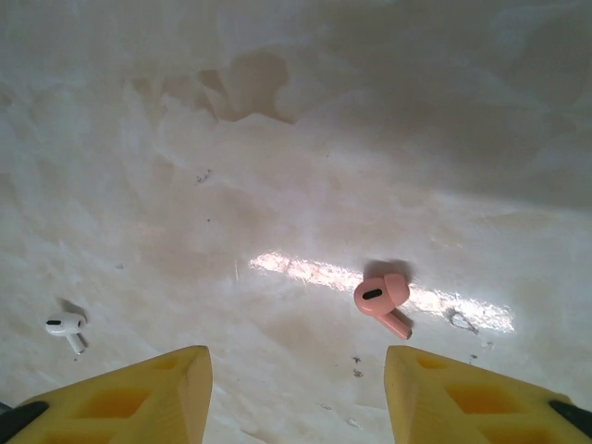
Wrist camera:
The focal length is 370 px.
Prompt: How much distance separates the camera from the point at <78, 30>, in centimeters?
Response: 16.6

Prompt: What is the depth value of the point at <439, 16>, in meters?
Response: 0.116

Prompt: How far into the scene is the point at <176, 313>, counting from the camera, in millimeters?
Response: 203

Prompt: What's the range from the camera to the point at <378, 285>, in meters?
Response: 0.146

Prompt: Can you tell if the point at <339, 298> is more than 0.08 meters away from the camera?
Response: Yes

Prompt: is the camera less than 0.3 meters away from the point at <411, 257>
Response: Yes

